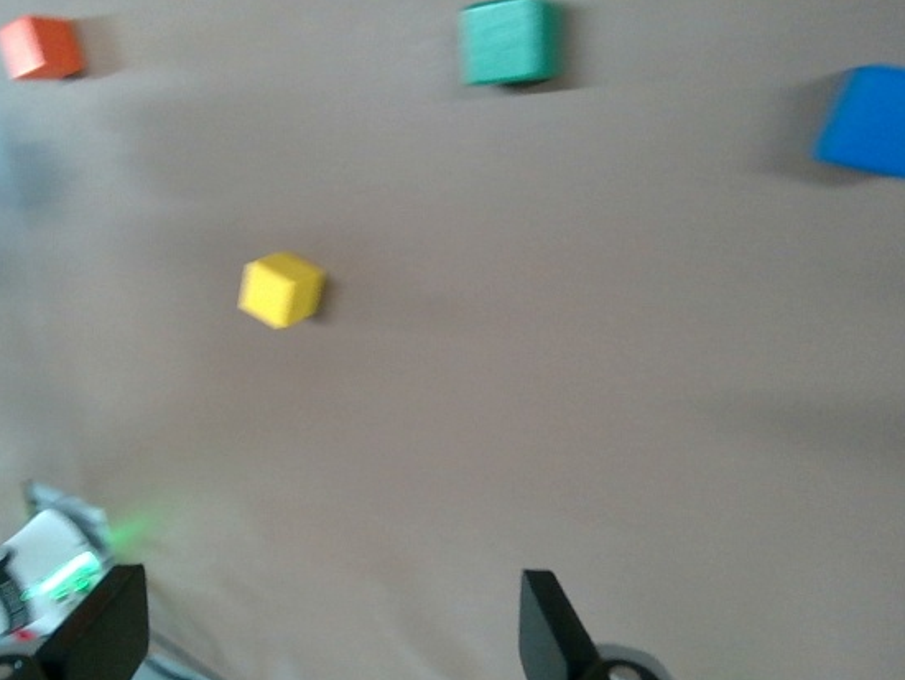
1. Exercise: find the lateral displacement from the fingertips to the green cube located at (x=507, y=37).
Roughly 94 millimeters to the right for the green cube located at (x=507, y=37).
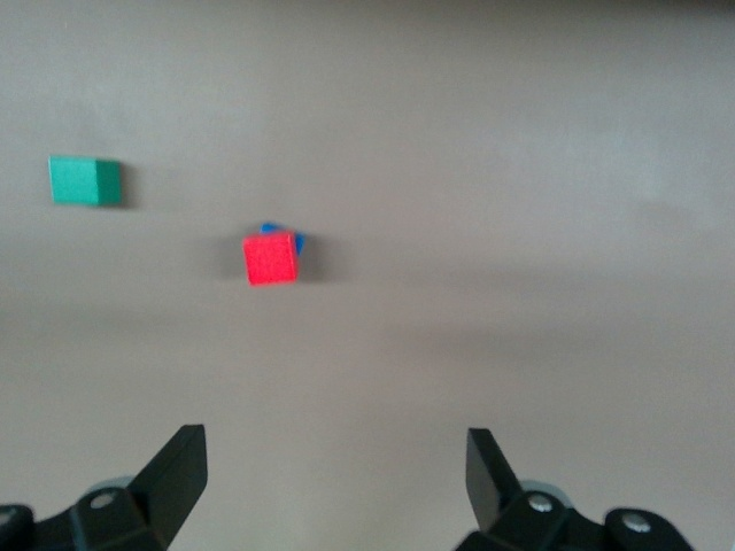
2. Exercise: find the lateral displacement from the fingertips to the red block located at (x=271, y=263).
Roughly 89 millimeters to the left for the red block located at (x=271, y=263).
